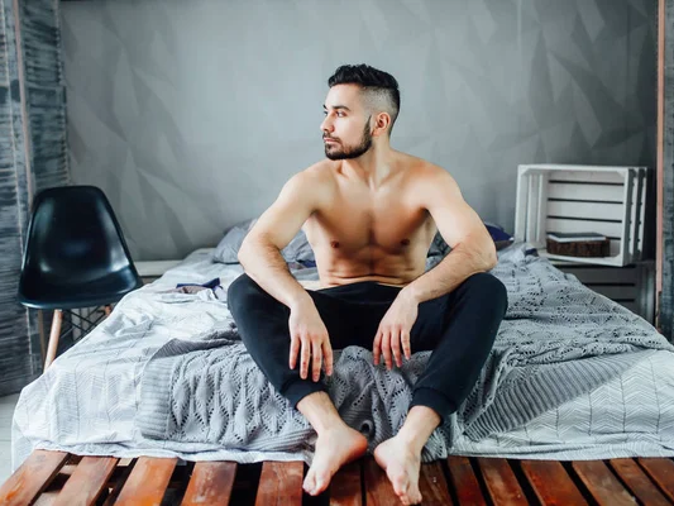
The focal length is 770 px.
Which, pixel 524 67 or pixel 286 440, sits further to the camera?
pixel 524 67

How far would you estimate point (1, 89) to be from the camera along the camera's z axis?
298cm

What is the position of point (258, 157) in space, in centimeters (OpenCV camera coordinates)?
(-41, -50, 399)

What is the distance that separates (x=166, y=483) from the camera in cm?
169

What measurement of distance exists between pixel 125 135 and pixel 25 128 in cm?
90

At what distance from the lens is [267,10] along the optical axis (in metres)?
3.87

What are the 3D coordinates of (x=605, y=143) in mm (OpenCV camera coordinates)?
(1385, -565, 3969)

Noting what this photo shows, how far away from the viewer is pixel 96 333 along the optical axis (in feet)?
7.59

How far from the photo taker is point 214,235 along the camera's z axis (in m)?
4.06

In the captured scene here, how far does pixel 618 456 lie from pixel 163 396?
1096 millimetres

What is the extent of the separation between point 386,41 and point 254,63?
2.23ft

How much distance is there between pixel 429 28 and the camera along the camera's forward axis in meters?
3.89

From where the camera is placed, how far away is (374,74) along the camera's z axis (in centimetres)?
224

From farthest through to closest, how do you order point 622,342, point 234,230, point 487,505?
1. point 234,230
2. point 622,342
3. point 487,505

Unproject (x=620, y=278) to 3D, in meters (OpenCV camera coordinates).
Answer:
(1.35, 0.12, 3.65)

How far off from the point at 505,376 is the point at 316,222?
73 centimetres

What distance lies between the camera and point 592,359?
1.96m

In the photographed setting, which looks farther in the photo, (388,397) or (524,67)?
(524,67)

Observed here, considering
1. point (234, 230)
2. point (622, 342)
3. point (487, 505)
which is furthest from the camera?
point (234, 230)

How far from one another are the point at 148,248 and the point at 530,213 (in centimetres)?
199

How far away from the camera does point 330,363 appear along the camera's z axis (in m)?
1.80

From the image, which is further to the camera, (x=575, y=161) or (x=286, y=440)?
(x=575, y=161)

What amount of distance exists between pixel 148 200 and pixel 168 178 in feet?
0.51
